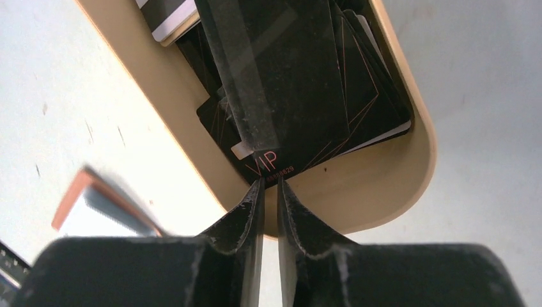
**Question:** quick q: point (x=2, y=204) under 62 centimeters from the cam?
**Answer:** Yes

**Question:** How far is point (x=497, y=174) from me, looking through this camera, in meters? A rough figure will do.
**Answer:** 0.14 meters

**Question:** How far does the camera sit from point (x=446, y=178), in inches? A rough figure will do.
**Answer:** 6 inches

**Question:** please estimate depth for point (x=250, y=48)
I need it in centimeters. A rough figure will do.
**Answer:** 12 centimeters

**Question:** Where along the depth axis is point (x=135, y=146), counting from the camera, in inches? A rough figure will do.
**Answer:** 8 inches

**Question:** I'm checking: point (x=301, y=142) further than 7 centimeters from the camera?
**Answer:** Yes

